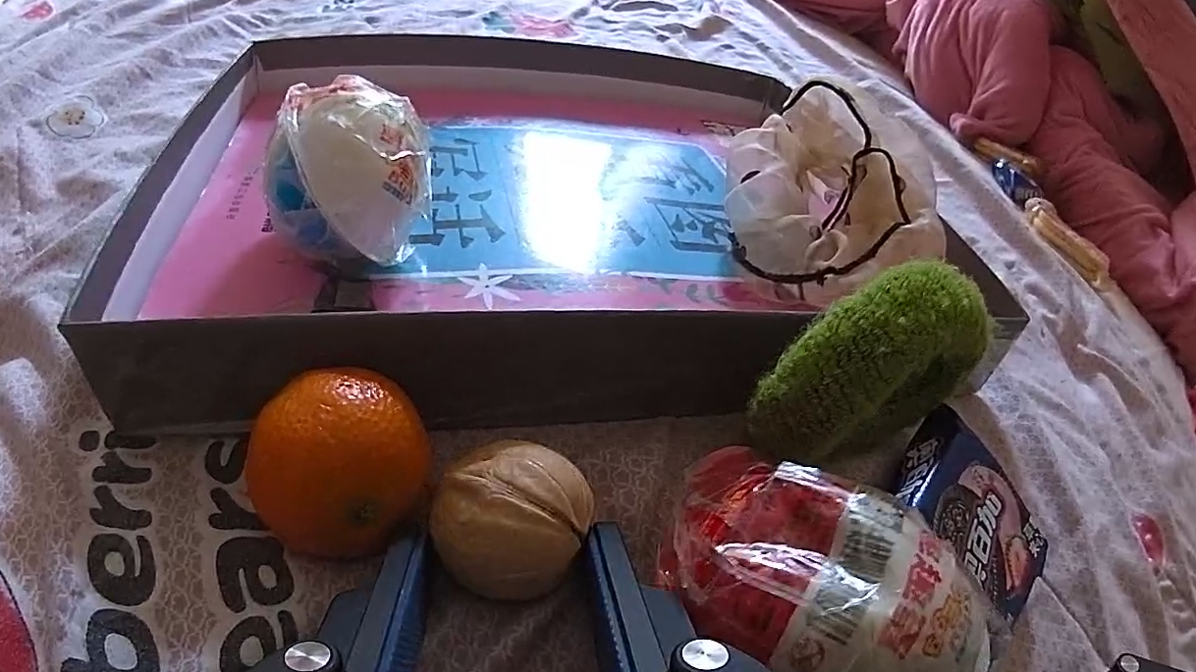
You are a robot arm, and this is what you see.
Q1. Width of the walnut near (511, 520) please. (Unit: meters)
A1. about 0.030m

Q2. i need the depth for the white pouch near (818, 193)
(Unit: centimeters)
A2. about 20.1cm

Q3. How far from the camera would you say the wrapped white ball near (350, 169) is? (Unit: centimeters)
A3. about 14.8cm

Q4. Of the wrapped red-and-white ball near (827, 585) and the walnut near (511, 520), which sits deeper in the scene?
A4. the walnut

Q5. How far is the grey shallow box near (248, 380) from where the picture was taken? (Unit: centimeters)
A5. about 12.7cm

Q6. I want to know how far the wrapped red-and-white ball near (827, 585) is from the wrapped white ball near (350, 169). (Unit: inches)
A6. about 5.6in

